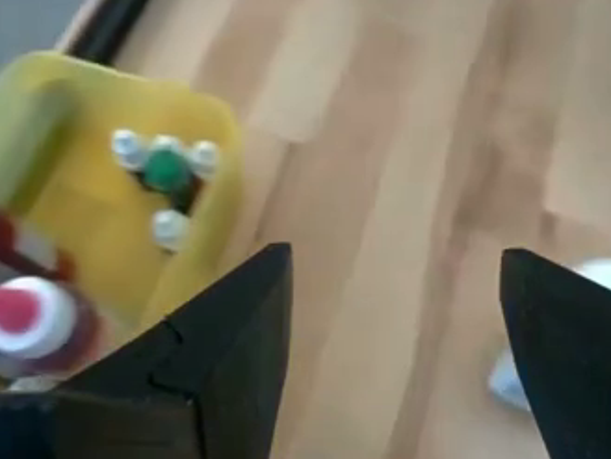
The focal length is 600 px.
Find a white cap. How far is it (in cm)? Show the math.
Position in the image: (43, 309)
Edge pixels: (15, 278), (39, 357)
Span in the image = √((39 − 15)² + (357 − 278)²) = 83 px
True span ≈ 2.9 cm
Distance from the camera = focal length × true span / span in the image = 600 × 2.9 / 83 = 21.0 cm
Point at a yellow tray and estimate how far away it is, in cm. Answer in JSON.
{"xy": [84, 203], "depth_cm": 33.5}
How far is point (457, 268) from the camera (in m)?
0.315
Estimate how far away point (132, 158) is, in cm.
30.6
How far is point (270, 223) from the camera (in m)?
0.329
